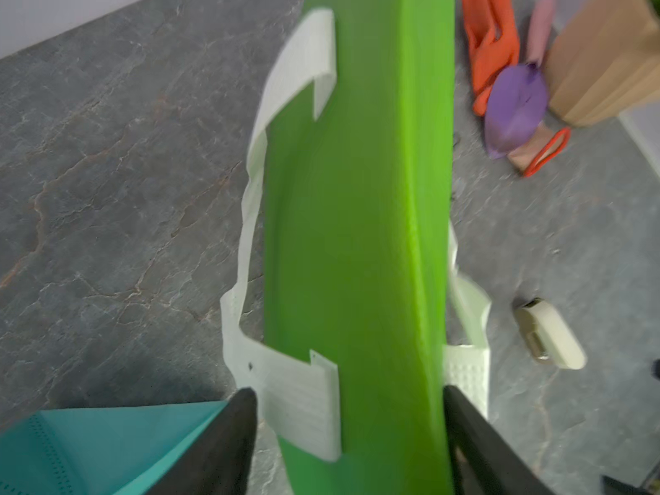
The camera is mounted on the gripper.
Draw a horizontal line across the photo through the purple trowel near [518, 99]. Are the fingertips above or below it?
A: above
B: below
B
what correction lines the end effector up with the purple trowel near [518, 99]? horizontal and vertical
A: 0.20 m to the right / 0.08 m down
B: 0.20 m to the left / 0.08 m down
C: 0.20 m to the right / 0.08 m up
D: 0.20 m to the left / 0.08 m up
C
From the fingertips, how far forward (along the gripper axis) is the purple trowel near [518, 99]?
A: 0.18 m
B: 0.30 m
B
